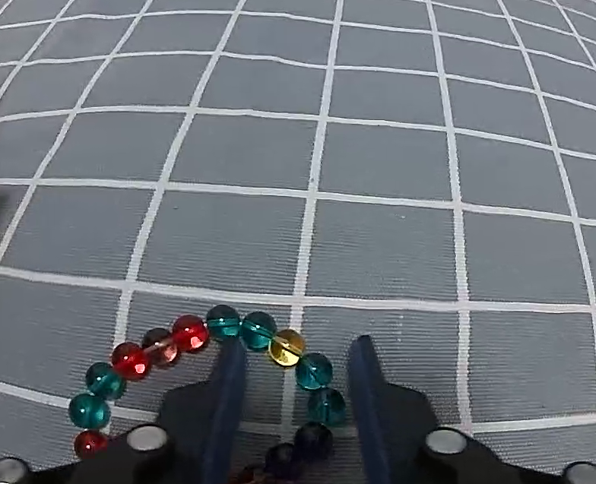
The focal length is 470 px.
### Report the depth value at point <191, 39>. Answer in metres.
about 0.197 metres

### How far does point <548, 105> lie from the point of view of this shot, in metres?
about 0.189 metres

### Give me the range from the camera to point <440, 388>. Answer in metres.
about 0.122 metres

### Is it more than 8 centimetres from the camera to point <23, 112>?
yep

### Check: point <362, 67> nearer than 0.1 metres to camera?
nope

